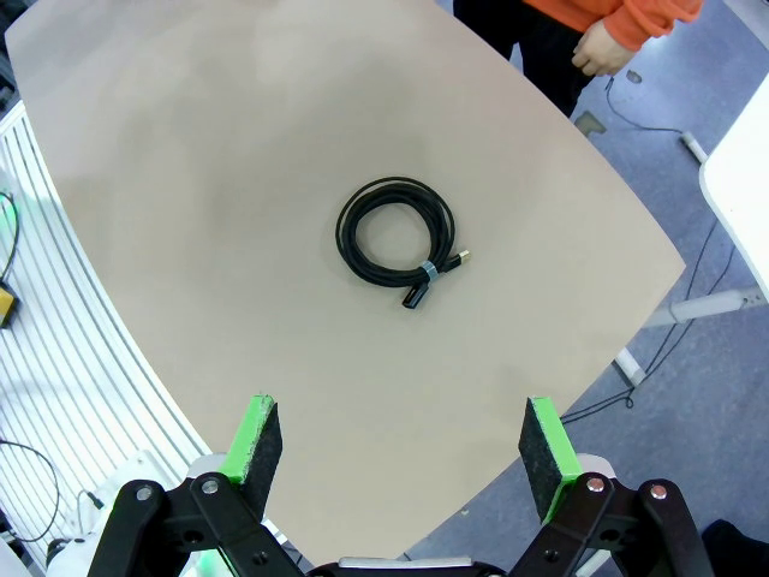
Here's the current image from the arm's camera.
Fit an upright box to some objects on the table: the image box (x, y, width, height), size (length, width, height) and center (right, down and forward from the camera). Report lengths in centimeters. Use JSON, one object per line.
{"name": "coiled black cable", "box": [335, 177, 135, 132], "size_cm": [13.3, 12.7, 2.5], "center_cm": [1.6, -5.6, 47.1]}

